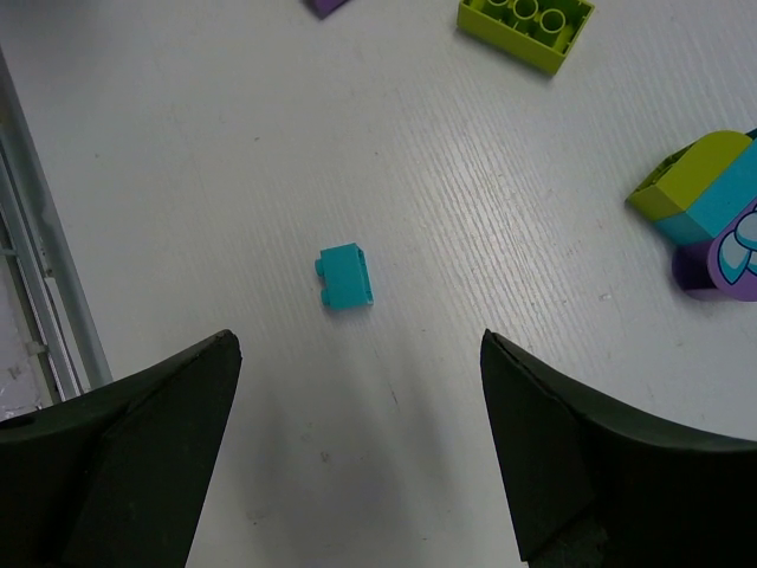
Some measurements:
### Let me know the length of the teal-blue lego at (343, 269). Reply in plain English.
1.2 inches.

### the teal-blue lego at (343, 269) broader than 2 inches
no

